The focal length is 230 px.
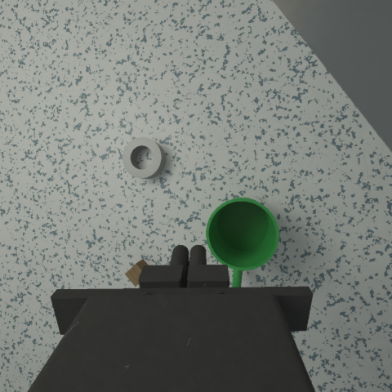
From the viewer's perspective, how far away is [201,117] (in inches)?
12.22

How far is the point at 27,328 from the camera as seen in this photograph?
0.372m

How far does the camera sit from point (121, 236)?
0.337 metres

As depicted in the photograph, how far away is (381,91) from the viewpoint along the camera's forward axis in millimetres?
823

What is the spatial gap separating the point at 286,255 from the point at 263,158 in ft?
0.424

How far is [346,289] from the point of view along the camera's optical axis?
27.4 centimetres

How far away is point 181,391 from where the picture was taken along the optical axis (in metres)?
0.067

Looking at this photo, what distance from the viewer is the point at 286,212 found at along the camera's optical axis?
11.33 inches

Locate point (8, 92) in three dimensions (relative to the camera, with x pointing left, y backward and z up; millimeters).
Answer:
(292, -375, 162)

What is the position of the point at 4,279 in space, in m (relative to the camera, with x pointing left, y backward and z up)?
(0.302, -0.380, -0.131)

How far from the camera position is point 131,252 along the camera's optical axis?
1.095ft

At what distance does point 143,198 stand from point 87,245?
0.112 meters

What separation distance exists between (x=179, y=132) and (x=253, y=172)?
0.115 meters

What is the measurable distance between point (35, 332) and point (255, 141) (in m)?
0.438

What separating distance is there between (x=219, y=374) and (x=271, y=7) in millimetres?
381

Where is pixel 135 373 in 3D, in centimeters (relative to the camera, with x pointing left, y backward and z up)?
(1.9, -7.2, -5.5)

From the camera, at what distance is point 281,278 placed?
0.290 meters
